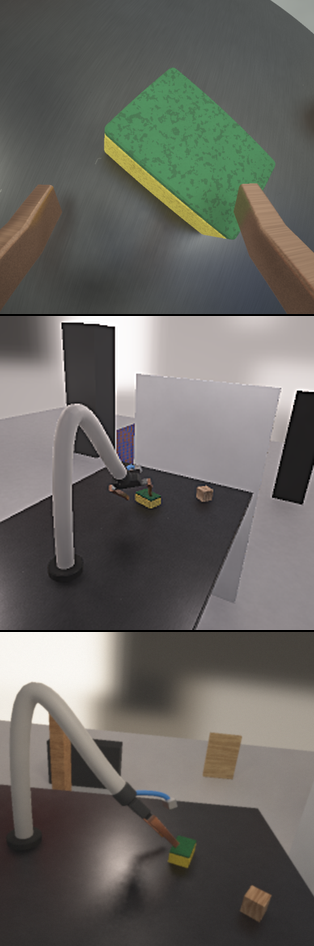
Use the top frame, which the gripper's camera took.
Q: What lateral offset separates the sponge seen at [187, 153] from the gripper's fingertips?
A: Roughly 2.1 centimetres to the right for the sponge seen at [187, 153].
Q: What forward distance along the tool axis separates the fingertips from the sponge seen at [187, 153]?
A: The sponge seen at [187, 153] is 2.1 centimetres ahead.
